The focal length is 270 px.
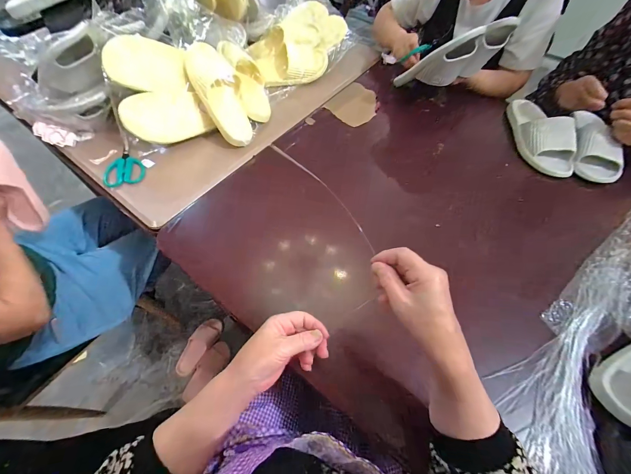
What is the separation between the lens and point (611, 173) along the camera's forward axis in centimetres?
64.0

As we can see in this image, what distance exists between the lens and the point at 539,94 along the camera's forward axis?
2.981ft

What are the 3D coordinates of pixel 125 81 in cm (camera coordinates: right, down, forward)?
(-41.2, -33.5, 58.1)

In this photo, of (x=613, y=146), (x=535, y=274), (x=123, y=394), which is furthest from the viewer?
(x=123, y=394)

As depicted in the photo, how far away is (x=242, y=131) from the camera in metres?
0.676

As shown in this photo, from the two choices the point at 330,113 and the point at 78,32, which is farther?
the point at 330,113

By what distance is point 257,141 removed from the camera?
703mm

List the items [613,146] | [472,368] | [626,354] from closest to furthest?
[472,368] → [626,354] → [613,146]

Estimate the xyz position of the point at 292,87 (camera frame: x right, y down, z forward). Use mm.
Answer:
(-72, -457, 821)

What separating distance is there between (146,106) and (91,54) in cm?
14.0

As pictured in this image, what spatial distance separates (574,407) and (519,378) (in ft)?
0.277

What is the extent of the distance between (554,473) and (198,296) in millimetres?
1230

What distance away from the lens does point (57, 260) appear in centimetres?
74.2

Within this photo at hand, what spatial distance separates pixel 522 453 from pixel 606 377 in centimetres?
23.5

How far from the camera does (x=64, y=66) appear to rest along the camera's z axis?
0.555m

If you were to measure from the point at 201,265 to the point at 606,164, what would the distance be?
1.411 metres

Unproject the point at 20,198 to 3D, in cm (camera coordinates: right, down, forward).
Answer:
(-63.9, -8.4, 58.0)

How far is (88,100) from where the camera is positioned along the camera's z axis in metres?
0.614

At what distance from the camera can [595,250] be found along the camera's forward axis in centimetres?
54.5

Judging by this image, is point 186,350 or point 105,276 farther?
point 186,350

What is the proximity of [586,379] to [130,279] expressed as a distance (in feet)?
3.462

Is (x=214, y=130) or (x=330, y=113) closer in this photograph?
(x=214, y=130)

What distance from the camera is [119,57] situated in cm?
56.3
